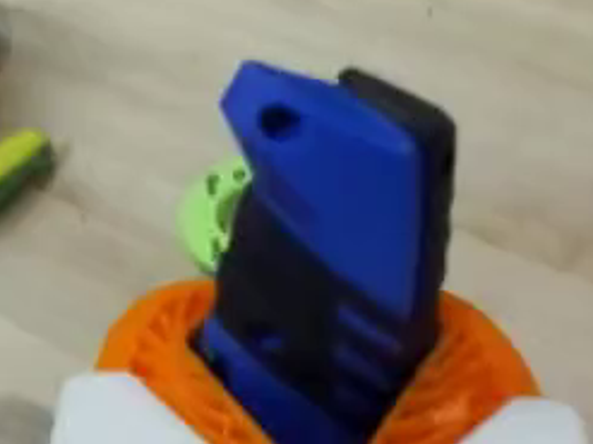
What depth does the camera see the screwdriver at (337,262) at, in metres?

about 0.167 m

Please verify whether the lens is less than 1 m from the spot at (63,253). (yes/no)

yes

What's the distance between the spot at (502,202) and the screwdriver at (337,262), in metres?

about 0.431 m

